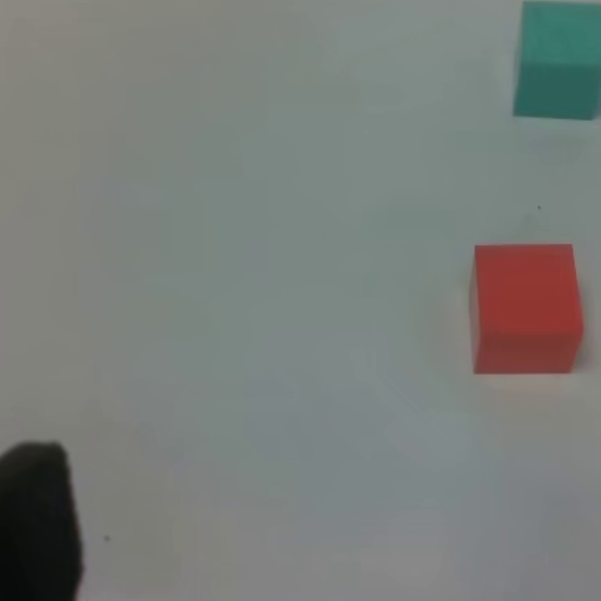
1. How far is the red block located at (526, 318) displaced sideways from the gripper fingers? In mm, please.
Right by 68 millimetres
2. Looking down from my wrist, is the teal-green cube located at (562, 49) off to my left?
No
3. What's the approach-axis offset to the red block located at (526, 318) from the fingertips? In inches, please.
8.5 inches
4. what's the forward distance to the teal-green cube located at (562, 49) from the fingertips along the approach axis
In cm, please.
33.4 centimetres
